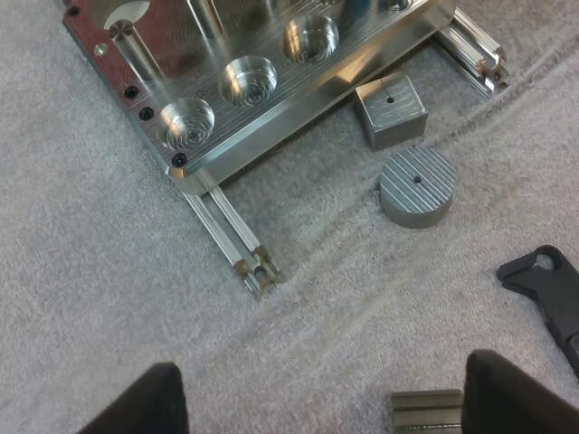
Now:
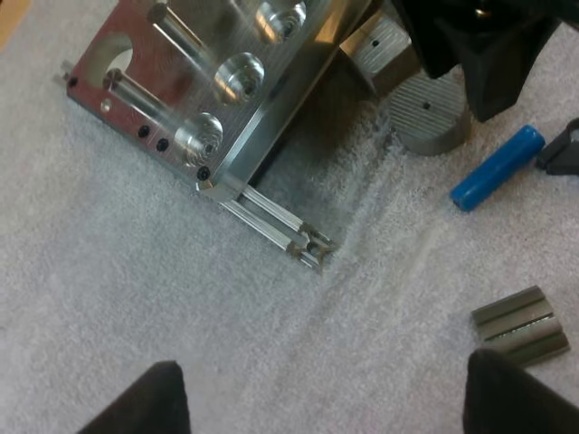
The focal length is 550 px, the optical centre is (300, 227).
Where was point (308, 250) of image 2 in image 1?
[254, 272]
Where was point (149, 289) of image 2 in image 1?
[74, 251]
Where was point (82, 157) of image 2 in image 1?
[52, 87]
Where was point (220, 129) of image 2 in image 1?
[211, 122]
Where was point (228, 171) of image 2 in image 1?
[205, 167]
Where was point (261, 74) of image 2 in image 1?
[272, 85]
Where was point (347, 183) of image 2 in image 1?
[316, 221]
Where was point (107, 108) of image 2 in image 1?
[100, 52]
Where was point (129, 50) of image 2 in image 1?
[146, 2]
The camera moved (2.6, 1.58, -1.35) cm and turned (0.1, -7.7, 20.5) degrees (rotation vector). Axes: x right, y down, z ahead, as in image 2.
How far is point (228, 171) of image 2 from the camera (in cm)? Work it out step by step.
Same point in image 1: (205, 167)
Lens distortion: small
Corrected for the turn = (205, 167) rotated by (-0.1, 7.7, -20.5) degrees = (264, 192)
Shift in x = 264 - 228 = 36 px
Pixels from centre = 264 - 300 = -36 px
Depth = (focal length * move right - pixels from centre * move ahead) / shift = (550 * 2.6 - (-36) * (-1.35)) / 36 = (1430 - 48.6) / 36 = 1381.4 / 36 = 38.4 cm
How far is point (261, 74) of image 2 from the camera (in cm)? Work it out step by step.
Same point in image 1: (272, 85)
Lens distortion: small
Corrected for the turn = (272, 85) rotated by (-0.1, 7.7, -20.5) degrees = (297, 92)
Shift in x = 297 - 261 = 36 px
Pixels from centre = 297 - 300 = -3 px
Depth = (focal length * move right - pixels from centre * move ahead) / shift = (550 * 2.6 - (-3) * (-1.35)) / 36 = (1430 - 4.05) / 36 = 1425.95 / 36 = 39.6 cm
